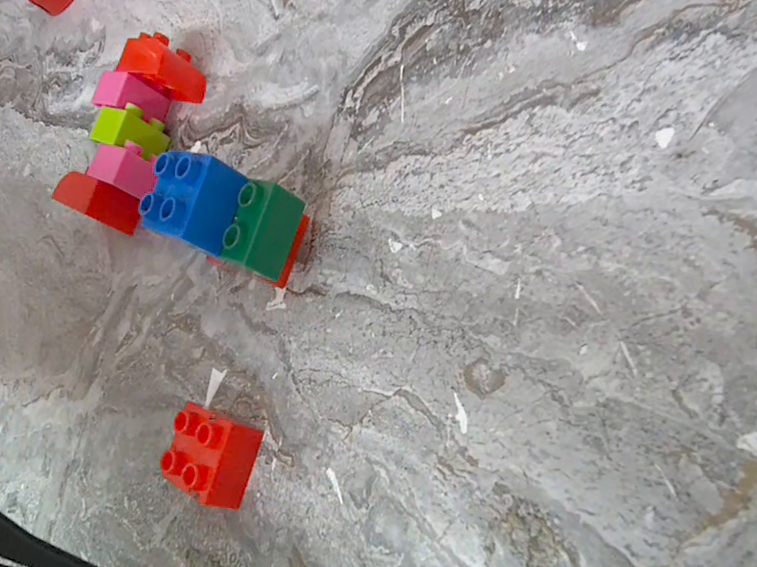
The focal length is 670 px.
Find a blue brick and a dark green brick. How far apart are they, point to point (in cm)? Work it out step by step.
Blue brick: pixel (187, 209), depth ≈ 25.9 cm
Dark green brick: pixel (261, 234), depth ≈ 26.1 cm
Gap in the image plane ≈ 3.0 cm
Depth gap = 26.1 - 25.9 = 0.2 cm
Total distance = √(gap in the image plane² + depth gap²) = √(3.0² + 0.2²) = 3.0 cm
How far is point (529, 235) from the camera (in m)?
0.23
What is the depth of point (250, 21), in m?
0.38
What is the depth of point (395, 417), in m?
0.24
